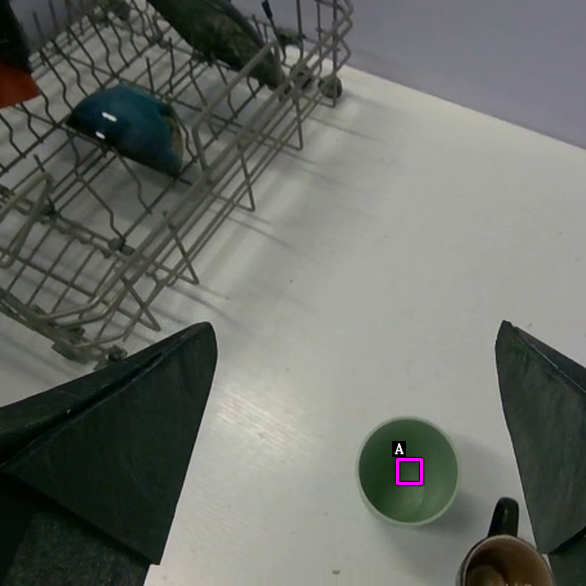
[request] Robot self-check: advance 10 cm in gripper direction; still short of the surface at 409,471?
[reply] no
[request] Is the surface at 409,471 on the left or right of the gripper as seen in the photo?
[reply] right
